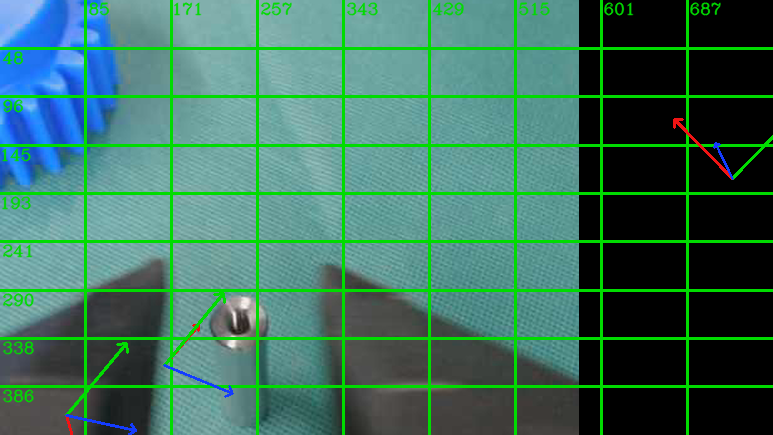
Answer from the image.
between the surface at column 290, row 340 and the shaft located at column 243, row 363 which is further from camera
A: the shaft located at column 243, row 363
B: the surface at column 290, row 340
B
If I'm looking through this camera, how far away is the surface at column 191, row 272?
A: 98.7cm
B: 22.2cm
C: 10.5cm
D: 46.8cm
B
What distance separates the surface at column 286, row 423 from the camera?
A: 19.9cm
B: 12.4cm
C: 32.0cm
A
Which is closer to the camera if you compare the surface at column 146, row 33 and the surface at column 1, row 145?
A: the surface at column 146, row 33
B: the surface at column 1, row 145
B
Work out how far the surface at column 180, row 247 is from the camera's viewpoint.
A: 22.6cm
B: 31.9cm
A
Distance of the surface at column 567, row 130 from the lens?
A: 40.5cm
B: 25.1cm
B
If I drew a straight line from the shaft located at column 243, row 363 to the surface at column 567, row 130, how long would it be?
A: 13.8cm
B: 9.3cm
A
